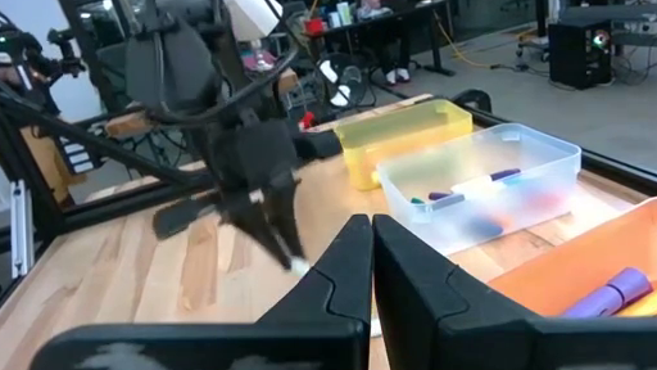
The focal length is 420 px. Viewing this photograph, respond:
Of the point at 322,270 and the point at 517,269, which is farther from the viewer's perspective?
the point at 517,269

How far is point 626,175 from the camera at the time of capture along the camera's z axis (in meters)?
0.436

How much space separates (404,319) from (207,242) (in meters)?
0.515

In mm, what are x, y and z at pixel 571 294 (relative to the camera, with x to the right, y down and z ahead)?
(170, 77, 289)

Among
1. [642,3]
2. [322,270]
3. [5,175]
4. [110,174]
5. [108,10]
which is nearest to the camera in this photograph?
[322,270]

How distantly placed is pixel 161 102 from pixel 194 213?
3.75 inches

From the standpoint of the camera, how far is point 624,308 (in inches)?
10.90

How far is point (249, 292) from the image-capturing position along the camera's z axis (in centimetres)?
44.0

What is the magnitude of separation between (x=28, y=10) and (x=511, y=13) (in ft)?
14.823

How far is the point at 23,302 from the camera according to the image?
1.738 ft

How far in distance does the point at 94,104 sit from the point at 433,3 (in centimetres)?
343.1

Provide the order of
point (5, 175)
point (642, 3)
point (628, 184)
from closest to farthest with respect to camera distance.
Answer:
point (628, 184) → point (5, 175) → point (642, 3)

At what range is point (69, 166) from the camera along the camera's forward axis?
5.727ft

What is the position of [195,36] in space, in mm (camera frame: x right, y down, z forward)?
(-98, -110, 306)

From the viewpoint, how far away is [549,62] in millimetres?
3288

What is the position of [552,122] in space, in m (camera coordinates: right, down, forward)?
(1.471, -0.410, 2.676)

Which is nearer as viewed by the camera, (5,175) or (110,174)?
(5,175)

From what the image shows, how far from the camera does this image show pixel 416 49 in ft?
15.003

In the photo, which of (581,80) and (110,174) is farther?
(581,80)

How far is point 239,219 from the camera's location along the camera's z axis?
0.357 m

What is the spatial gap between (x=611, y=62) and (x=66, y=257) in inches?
142.87

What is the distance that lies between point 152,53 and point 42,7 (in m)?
2.655

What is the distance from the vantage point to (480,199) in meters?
0.386
